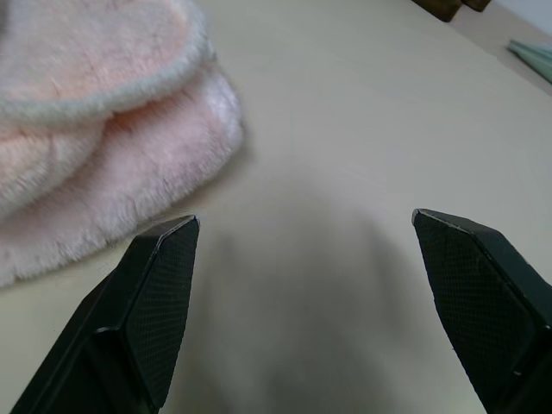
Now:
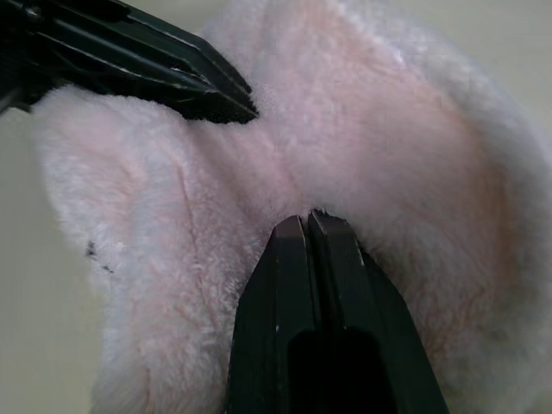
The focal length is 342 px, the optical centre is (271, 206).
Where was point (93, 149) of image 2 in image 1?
out of view
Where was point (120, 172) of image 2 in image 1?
out of view
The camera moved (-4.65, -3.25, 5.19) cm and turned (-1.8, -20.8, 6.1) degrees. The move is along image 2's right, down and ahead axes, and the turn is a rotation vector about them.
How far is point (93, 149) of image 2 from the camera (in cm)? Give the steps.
In image 1: out of view, so can't triangulate
Depth by eye ≈ 9.2 cm
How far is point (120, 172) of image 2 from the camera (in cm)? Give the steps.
In image 1: out of view, so can't triangulate
Depth by eye ≈ 8.8 cm
